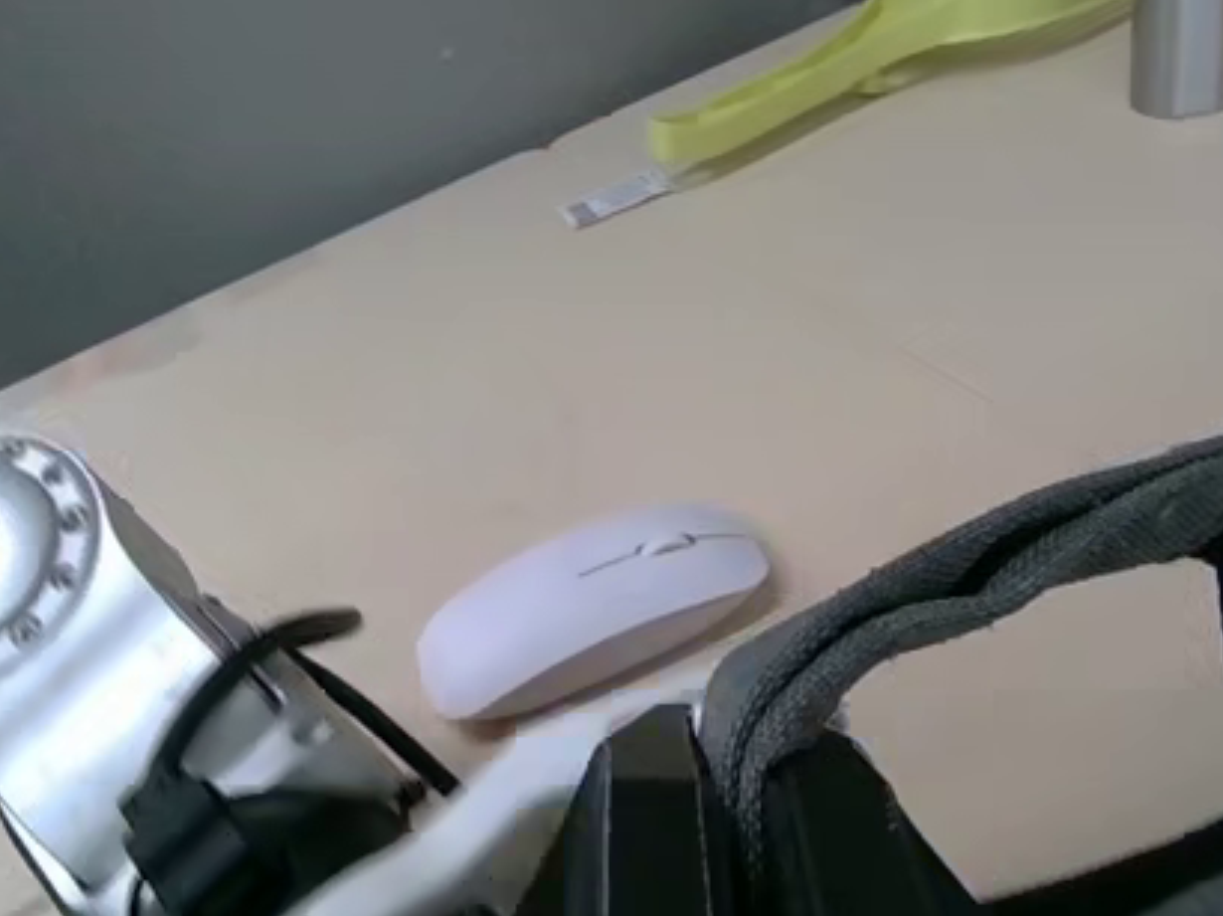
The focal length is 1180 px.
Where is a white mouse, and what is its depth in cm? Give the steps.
Position in the image: (601, 598)
Edges: (420, 678), (751, 533)
Size in the image = sqrt((751 - 420)**2 + (678 - 533)**2) = 361 px
Real size ~ 10.6 cm
Distance = focal length * real size / size in the image = 1180 * 10.6 / 361 = 34.6 cm
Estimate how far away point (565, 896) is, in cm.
7.1
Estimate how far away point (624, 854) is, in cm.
7.1
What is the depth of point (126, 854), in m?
0.175
